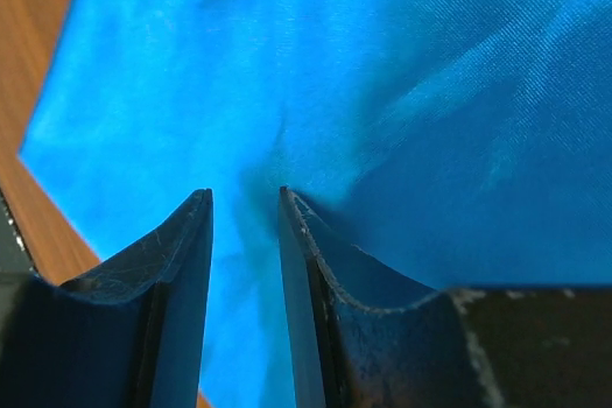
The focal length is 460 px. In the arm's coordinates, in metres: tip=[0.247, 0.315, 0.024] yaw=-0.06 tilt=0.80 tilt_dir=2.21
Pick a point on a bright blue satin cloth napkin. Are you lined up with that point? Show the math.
Bright blue satin cloth napkin: at (374, 34)
Where the gripper would land, going straight down: (261, 188)
Error right in the image ≈ 0.036 m
Error up in the image ≈ 0.053 m
Image right, in the arm's axes = (cos(yaw), sin(yaw)) = (cos(-0.06), sin(-0.06)) = (0.998, -0.060)
Image up, in the arm's axes = (-sin(yaw), cos(yaw)) = (0.060, 0.998)
Move = error right · image right + error up · image up = 0.036 · (0.998, -0.060) + 0.053 · (0.060, 0.998) = (0.039, 0.051) m
New position = tip + move = (0.247, 0.315) + (0.039, 0.051) = (0.286, 0.366) m
Distance to move = √(0.039² + 0.051²) = 0.064 m
Lined up (within 0.02 m)? 0.064 ≥ 0.02, so no
